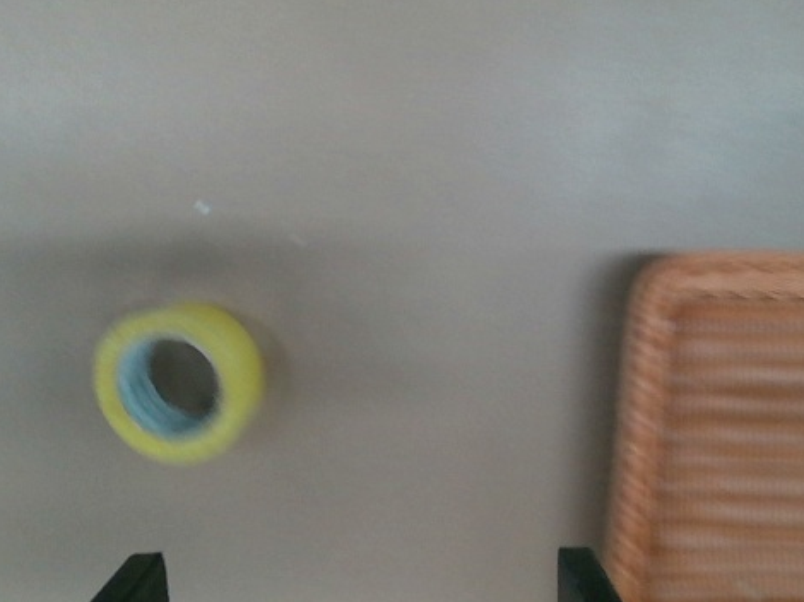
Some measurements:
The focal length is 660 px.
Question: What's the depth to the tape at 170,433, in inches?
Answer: Somewhere near 18.5in.

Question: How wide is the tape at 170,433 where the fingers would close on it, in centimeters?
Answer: 11.4cm, roughly.

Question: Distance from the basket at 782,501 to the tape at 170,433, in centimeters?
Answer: Somewhere around 45.3cm.

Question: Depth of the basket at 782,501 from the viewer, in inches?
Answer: That's 19.3in.

